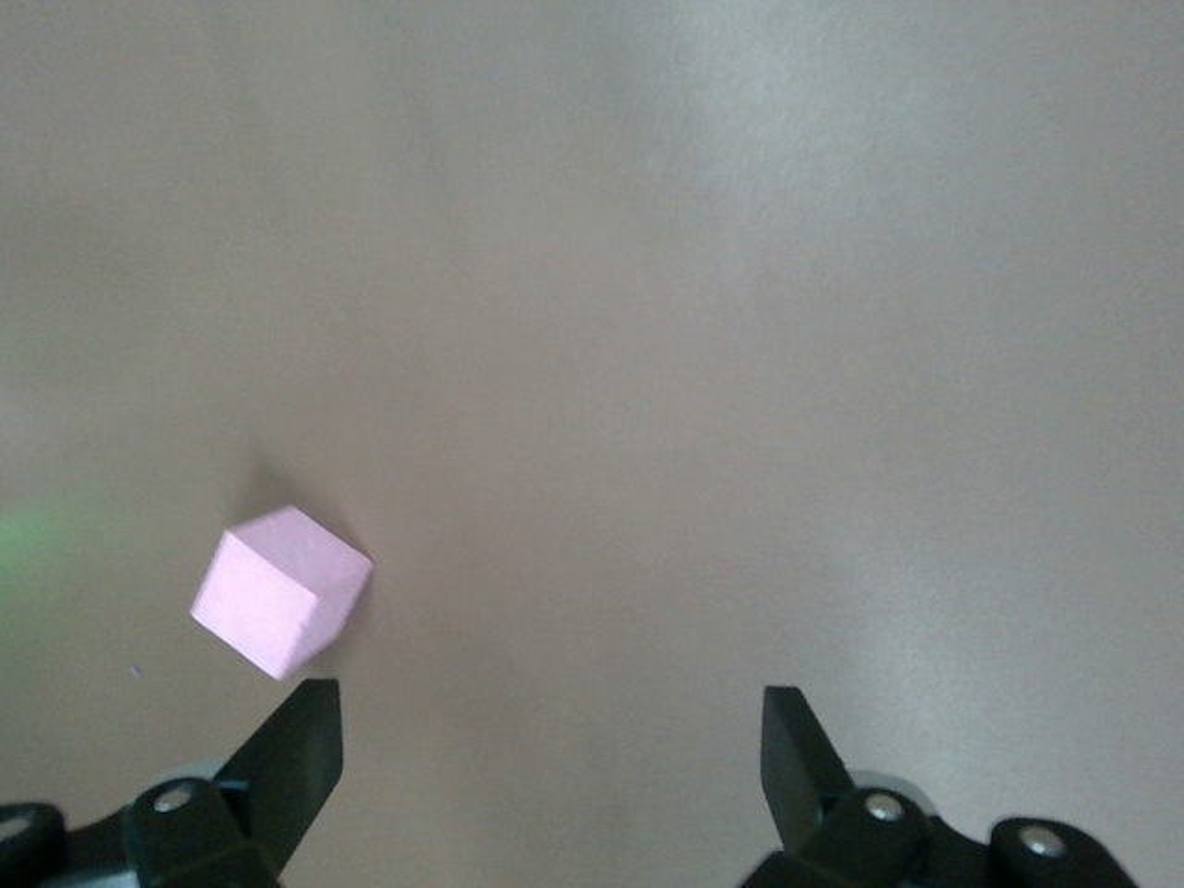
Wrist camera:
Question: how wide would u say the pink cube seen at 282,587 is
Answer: 8.6 cm

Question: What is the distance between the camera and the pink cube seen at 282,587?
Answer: 38.5 cm

